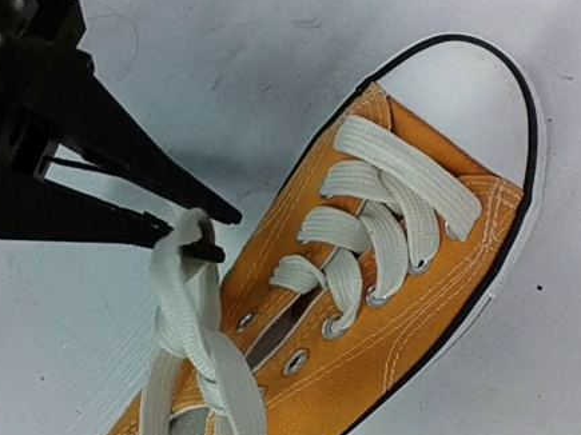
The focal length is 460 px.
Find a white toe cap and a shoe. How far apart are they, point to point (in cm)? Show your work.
White toe cap: pixel (454, 83), depth ≈ 13.8 cm
Shoe: pixel (393, 234), depth ≈ 13.2 cm
Gap in the image plane ≈ 5.7 cm
Depth gap = 13.8 - 13.2 = 0.6 cm
Total distance = √(gap in the image plane² + depth gap²) = √(5.7² + 0.6²) = 5.7 cm
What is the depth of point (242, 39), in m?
0.23
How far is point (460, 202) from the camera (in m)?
0.13
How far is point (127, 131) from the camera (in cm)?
12.7
